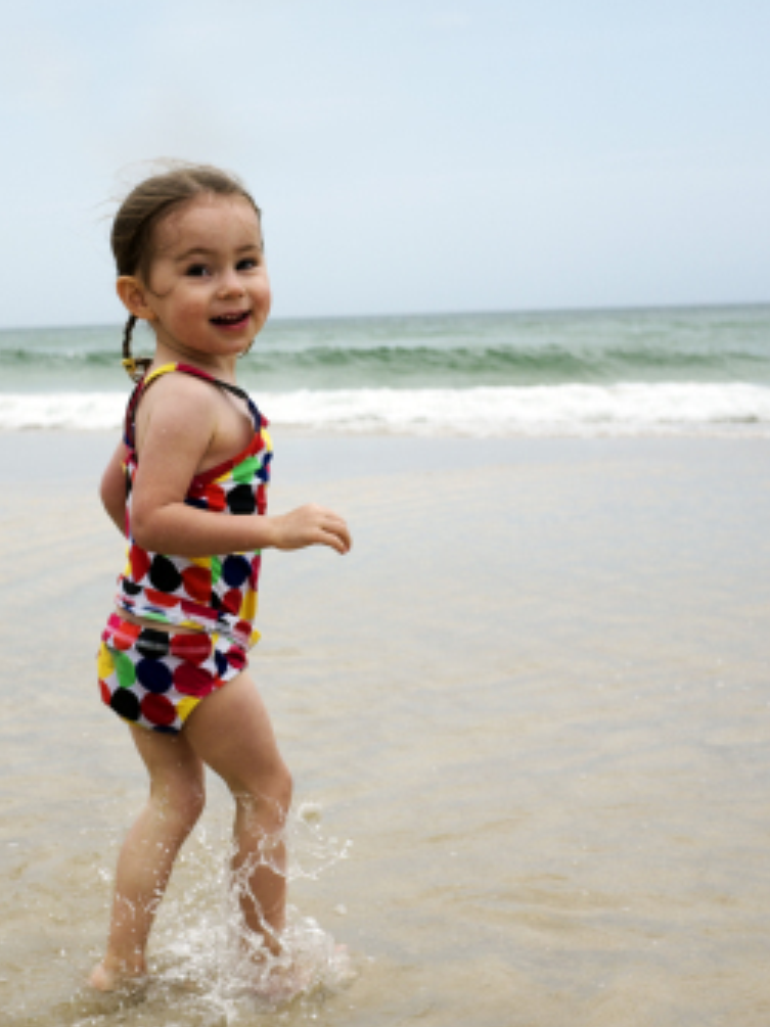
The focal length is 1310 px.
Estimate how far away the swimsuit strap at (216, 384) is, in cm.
223.0
